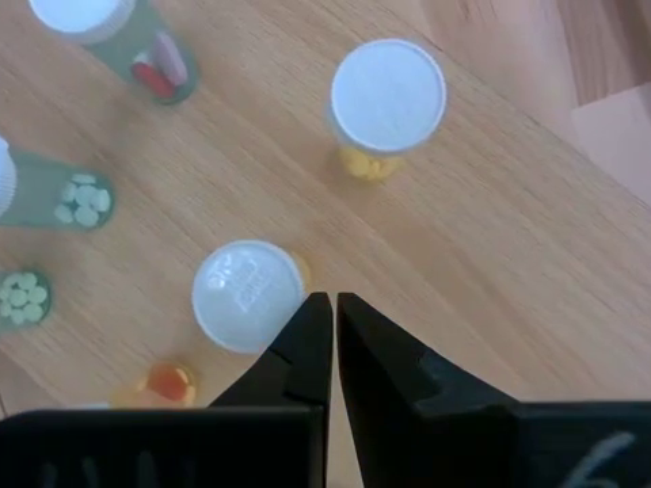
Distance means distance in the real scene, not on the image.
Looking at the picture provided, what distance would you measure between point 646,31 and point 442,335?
0.548 feet

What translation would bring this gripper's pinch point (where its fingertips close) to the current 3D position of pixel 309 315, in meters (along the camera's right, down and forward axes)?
(-0.007, -0.002, -0.019)

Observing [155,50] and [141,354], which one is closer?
[155,50]

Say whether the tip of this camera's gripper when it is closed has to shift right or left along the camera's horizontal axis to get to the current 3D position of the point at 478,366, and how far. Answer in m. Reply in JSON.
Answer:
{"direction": "right", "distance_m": 0.050}

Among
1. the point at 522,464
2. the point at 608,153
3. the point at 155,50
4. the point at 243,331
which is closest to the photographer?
the point at 522,464

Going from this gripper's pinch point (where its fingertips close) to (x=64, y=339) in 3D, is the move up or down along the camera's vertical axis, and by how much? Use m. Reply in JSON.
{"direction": "down", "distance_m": 0.020}

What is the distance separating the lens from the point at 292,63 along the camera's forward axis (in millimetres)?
162

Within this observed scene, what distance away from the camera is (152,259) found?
0.535 feet

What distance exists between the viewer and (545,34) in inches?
7.95

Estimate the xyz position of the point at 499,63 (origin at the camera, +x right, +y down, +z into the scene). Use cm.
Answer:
(7.9, -8.2, 20.2)

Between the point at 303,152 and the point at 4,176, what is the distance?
3.68 inches

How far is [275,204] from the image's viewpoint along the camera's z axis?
0.531 ft

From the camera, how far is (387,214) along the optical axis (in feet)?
0.526

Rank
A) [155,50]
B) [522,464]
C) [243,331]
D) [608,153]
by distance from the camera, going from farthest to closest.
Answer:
[608,153] > [155,50] > [243,331] > [522,464]

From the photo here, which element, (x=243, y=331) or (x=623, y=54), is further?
(x=623, y=54)

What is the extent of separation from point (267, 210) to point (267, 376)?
103 mm

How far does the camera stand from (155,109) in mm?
164

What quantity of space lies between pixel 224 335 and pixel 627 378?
5.53 inches

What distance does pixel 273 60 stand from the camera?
6.39 inches

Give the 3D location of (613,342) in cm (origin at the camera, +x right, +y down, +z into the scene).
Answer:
(9.9, 3.4, 15.6)

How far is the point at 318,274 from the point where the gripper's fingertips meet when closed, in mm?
52

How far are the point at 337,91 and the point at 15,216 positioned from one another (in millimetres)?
97

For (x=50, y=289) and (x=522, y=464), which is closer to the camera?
(x=522, y=464)

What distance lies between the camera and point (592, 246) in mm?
157

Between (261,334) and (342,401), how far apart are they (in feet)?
0.243

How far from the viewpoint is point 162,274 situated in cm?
16.3

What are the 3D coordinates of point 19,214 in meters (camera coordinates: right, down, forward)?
(-0.089, -0.008, 0.122)
